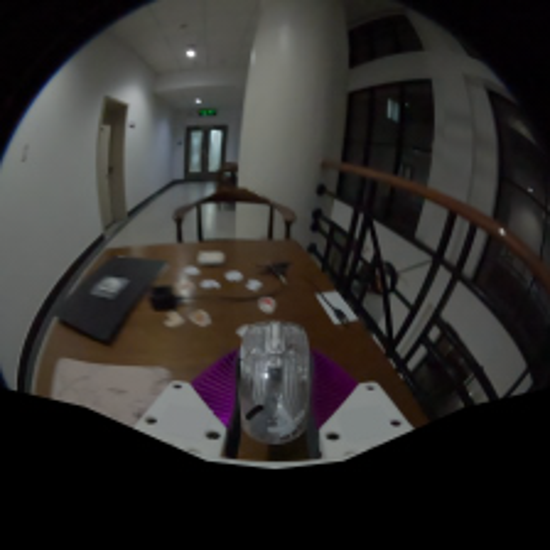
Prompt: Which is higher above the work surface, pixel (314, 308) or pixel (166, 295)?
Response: pixel (166, 295)

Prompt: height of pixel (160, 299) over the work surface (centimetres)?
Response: 2.4 cm

